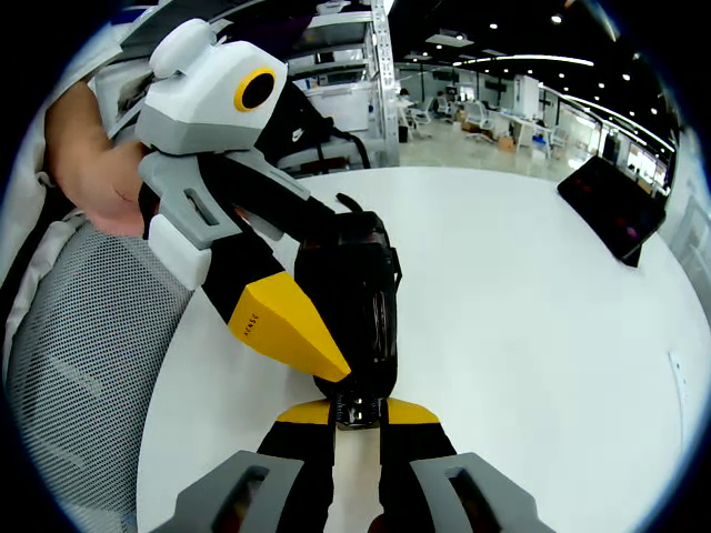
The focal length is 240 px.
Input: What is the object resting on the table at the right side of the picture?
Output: It is a dark, flat, rectangular device resembling a tablet.
Input: What is the depth value of the surface at column 176, row 349? (in meters) Tell me briefly.
Output: It's about 0.166m away.
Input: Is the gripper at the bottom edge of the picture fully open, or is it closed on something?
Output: It is closed on the end of a glossy black object.
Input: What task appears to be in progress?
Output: Handling a black object with two grippers.
Input: Next, the distance between the spot @ column 357, row 289 and the surface at column 419, row 88. (in meters) Tell me briefly.
Output: Approximately 5.727m.
